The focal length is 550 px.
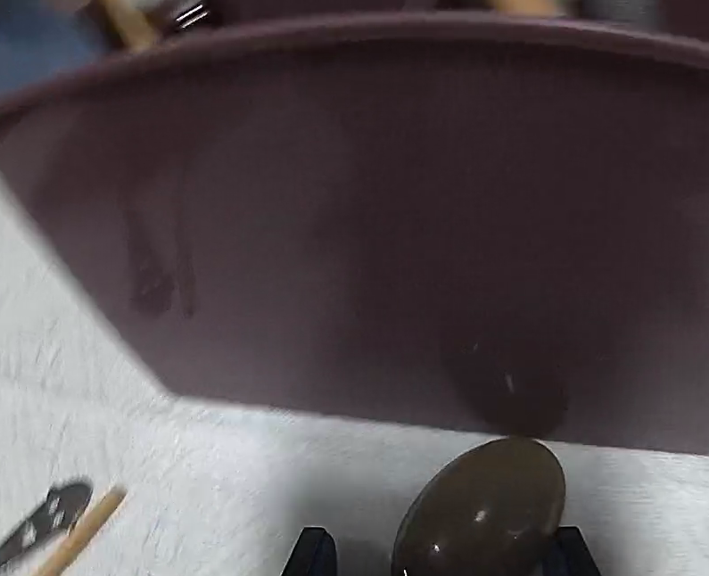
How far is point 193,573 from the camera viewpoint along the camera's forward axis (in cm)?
12.3

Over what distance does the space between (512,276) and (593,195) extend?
0.021m

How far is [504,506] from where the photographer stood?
104 millimetres

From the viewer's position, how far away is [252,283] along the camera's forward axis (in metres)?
0.103

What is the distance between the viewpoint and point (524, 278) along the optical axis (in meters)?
0.085

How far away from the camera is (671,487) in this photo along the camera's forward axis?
113 mm

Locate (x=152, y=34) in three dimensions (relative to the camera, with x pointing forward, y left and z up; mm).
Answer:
(114, 49, 61)

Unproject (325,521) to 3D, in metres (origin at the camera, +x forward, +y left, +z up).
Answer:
(0.126, 0.008, -0.057)

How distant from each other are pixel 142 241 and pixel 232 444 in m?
0.070

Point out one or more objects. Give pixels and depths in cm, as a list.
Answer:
- dark spoon [481, 542]: 10.0 cm

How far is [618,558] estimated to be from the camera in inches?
4.12

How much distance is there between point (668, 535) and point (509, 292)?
0.077 metres

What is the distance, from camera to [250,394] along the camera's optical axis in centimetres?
14.2

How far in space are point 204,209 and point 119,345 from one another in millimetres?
111

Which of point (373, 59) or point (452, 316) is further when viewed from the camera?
point (452, 316)

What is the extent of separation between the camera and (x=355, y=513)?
0.414 feet

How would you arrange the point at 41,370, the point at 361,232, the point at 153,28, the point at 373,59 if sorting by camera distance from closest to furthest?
the point at 373,59
the point at 361,232
the point at 153,28
the point at 41,370

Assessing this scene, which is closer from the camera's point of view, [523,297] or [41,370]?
[523,297]
